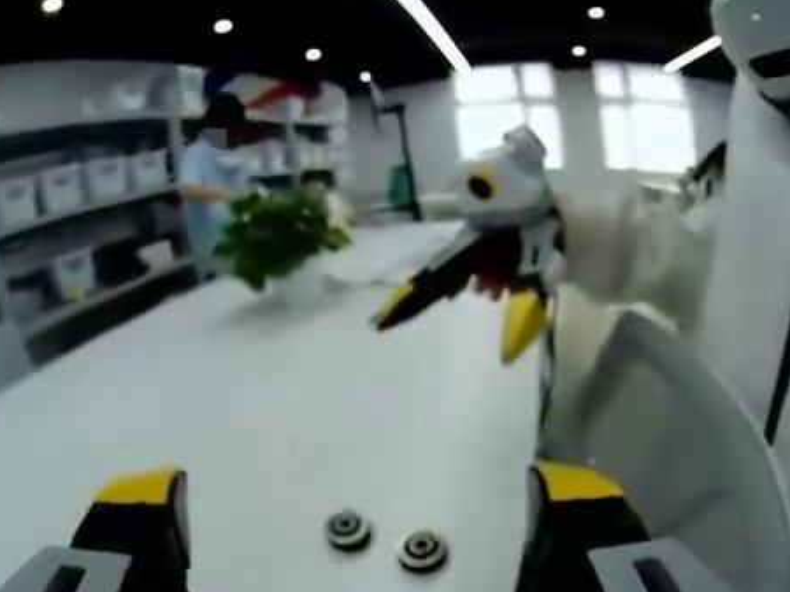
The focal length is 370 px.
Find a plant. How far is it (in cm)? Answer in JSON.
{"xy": [278, 231], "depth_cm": 88.0}
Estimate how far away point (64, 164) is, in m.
1.88
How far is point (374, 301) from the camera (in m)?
0.94
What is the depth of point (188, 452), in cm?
45.8
